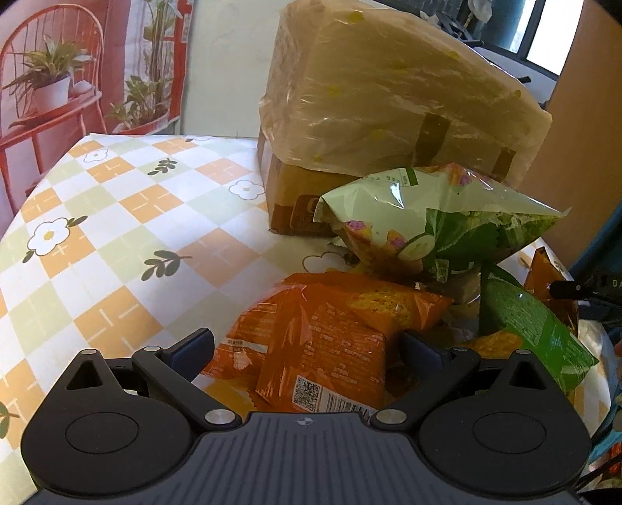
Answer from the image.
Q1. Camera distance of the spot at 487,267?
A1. It's about 15.0 cm away.

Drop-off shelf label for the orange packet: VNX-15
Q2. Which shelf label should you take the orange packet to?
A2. VNX-15

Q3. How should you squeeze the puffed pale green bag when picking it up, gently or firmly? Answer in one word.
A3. Gently

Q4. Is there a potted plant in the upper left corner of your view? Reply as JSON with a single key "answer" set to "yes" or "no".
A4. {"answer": "yes"}

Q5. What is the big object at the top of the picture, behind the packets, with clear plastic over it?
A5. A cardboard box

